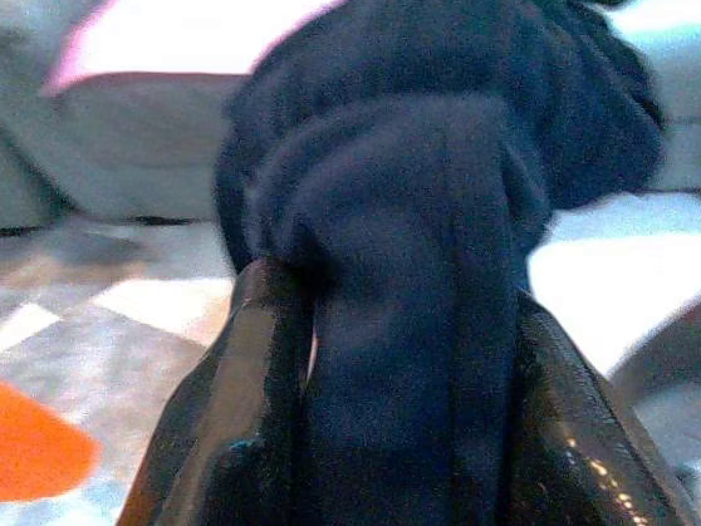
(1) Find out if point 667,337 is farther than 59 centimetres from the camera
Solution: Nope.
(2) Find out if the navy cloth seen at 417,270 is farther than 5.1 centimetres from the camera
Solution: Yep.
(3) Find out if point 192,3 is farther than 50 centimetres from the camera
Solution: Yep.
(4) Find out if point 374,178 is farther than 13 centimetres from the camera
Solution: Nope.
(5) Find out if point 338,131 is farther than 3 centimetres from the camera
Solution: Yep.
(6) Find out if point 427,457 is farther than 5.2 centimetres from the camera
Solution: Yep.
